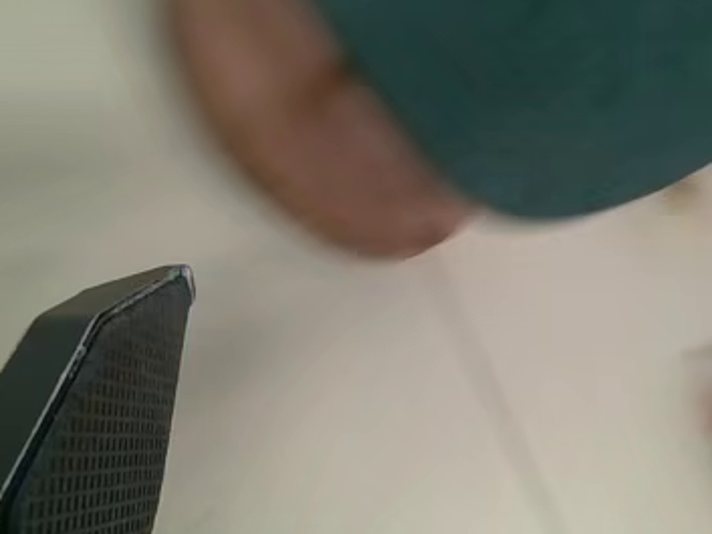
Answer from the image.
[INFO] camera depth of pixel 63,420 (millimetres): 65
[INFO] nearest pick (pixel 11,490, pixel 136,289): pixel 11,490
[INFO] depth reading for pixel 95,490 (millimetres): 70
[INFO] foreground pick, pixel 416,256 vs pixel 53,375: pixel 53,375
